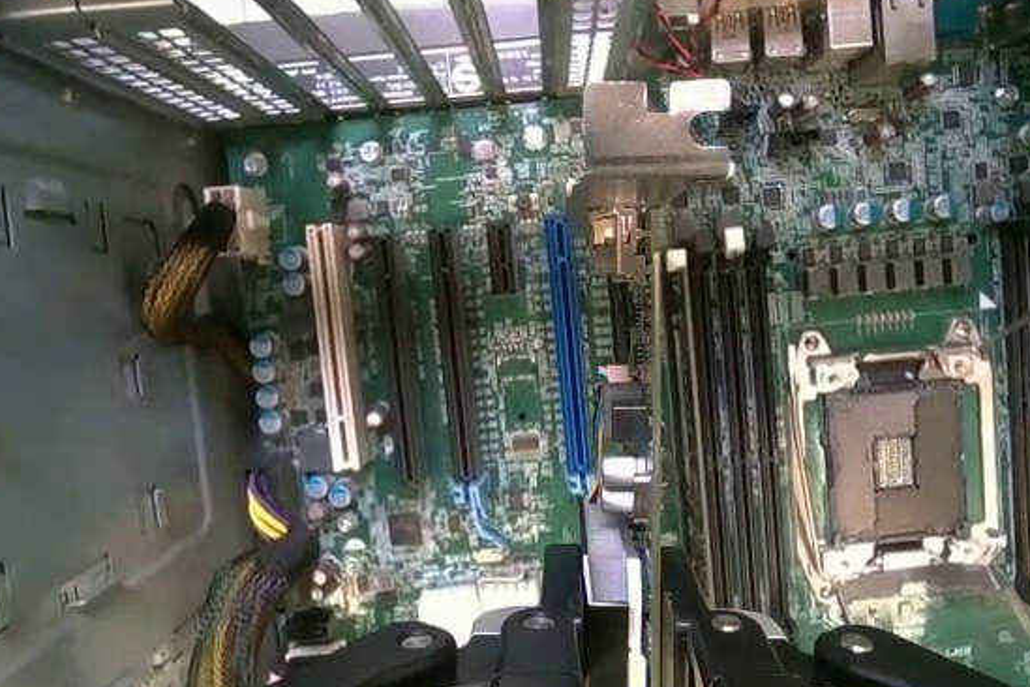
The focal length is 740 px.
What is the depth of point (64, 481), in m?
0.177
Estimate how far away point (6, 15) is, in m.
0.152
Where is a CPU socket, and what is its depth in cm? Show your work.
Location: (884, 417)
Edge pixels: (885, 354), (904, 567)
Size in pixels = √((904 - 885)² + (567 - 354)²) = 214 px
True size ≈ 7.8 cm
Distance from the camera = focal length × true size / size in pixels = 740 × 7.8 / 214 = 27.0 cm
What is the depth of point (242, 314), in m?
0.266
